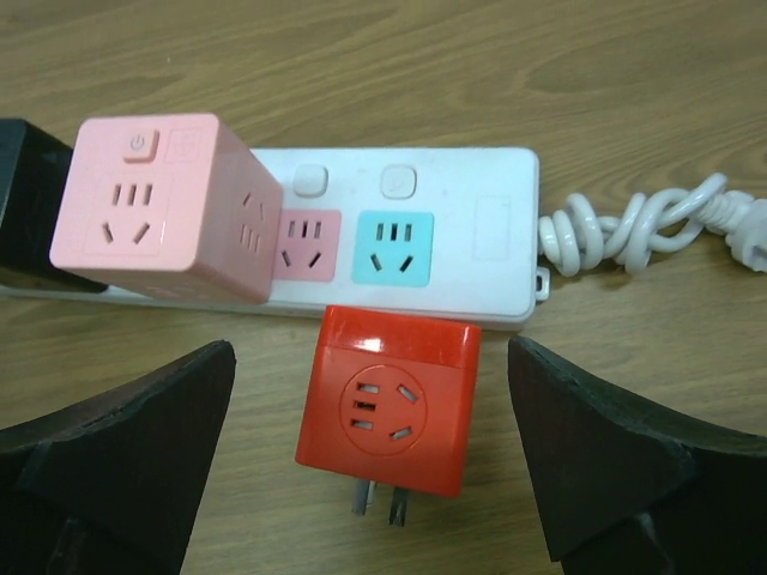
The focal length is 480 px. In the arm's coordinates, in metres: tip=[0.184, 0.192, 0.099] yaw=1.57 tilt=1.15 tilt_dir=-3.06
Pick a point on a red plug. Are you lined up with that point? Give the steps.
Red plug: pixel (390, 413)
Going straight down, the gripper lands at: (382, 359)
Offset right in the picture ≈ 0.002 m
Offset up in the picture ≈ -0.019 m
Picture right, in the arm's axes = (cos(yaw), sin(yaw)) = (cos(1.57), sin(1.57)) = (0.001, 1.000)
Picture up, in the arm's axes = (-sin(yaw), cos(yaw)) = (-1.000, 0.001)
Move = offset right · picture right + offset up · picture up = 0.002 · (0.001, 1.000) + (-0.019) · (-1.000, 0.001) = (0.019, 0.002) m
Goal = tip + move = (0.184, 0.192) + (0.019, 0.002) = (0.203, 0.194) m
Length of the move = √(0.019² + 0.002²) = 0.019 m
Lined up (within 0.02 m)? 0.019 < 0.02, so yes
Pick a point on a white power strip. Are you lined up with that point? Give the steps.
White power strip: pixel (479, 240)
Going straight down, the gripper lands at: (382, 359)
Offset right in the picture ≈ 0.037 m
Offset up in the picture ≈ 0.053 m
Picture right, in the arm's axes = (cos(yaw), sin(yaw)) = (cos(1.57), sin(1.57)) = (0.001, 1.000)
Picture up, in the arm's axes = (-sin(yaw), cos(yaw)) = (-1.000, 0.001)
Move = offset right · picture right + offset up · picture up = 0.037 · (0.001, 1.000) + 0.053 · (-1.000, 0.001) = (-0.053, 0.037) m
Goal = tip + move = (0.184, 0.192) + (-0.053, 0.037) = (0.131, 0.229) m
Length of the move = √((-0.053)² + 0.037²) = 0.065 m
Lined up (within 0.02 m)? 0.065 ≥ 0.02, so no
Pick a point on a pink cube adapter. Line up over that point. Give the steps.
Pink cube adapter: pixel (157, 204)
Going straight down, the gripper lands at: (382, 359)
Offset right in the picture ≈ -0.072 m
Offset up in the picture ≈ 0.052 m
Picture right, in the arm's axes = (cos(yaw), sin(yaw)) = (cos(1.57), sin(1.57)) = (0.001, 1.000)
Picture up, in the arm's axes = (-sin(yaw), cos(yaw)) = (-1.000, 0.001)
Move = offset right · picture right + offset up · picture up = -0.072 · (0.001, 1.000) + 0.052 · (-1.000, 0.001) = (-0.052, -0.072) m
Goal = tip + move = (0.184, 0.192) + (-0.052, -0.072) = (0.132, 0.120) m
Length of the move = √((-0.052)² + (-0.072)²) = 0.089 m
Lined up already (within 0.02 m)? 0.089 ≥ 0.02, so no
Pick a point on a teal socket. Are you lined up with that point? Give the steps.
Teal socket: pixel (392, 246)
Going straight down, the gripper lands at: (382, 359)
Offset right in the picture ≈ -0.001 m
Offset up in the picture ≈ 0.053 m
Picture right, in the arm's axes = (cos(yaw), sin(yaw)) = (cos(1.57), sin(1.57)) = (0.001, 1.000)
Picture up, in the arm's axes = (-sin(yaw), cos(yaw)) = (-1.000, 0.001)
Move = offset right · picture right + offset up · picture up = -0.001 · (0.001, 1.000) + 0.053 · (-1.000, 0.001) = (-0.053, -0.001) m
Goal = tip + move = (0.184, 0.192) + (-0.053, -0.001) = (0.131, 0.191) m
Length of the move = √((-0.053)² + (-0.001)²) = 0.053 m
Lined up (within 0.02 m)? 0.053 ≥ 0.02, so no
